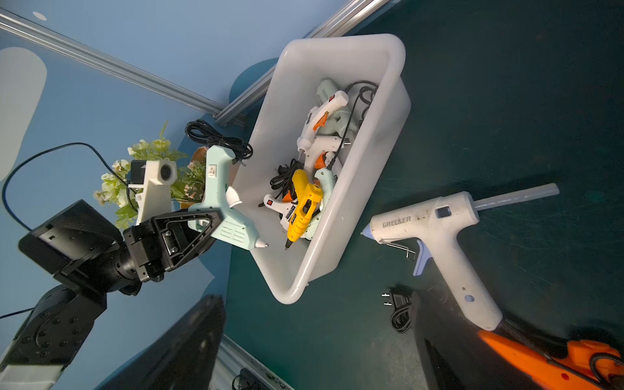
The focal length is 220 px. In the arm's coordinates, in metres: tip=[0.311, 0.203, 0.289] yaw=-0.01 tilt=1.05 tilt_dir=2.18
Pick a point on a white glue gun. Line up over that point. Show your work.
White glue gun: pixel (432, 220)
Where the gripper would land: (461, 281)
Gap right in the image ≈ -0.018 m
Gap up in the image ≈ 0.070 m
Image right, in the arm's axes = (cos(yaw), sin(yaw)) = (cos(-0.01), sin(-0.01)) = (1.000, -0.010)
Image up, in the arm's axes = (-sin(yaw), cos(yaw)) = (0.010, 1.000)
Move = gap right · image right + gap up · image up = -0.018 · (1.000, -0.010) + 0.070 · (0.010, 1.000) = (-0.017, 0.070) m
Goal = tip + move = (0.311, 0.203) + (-0.017, 0.070) = (0.294, 0.273) m
Distance to move = √((-0.017)² + 0.070²) = 0.072 m
Lined up before the move (within 0.02 m)? 0.072 ≥ 0.02, so no
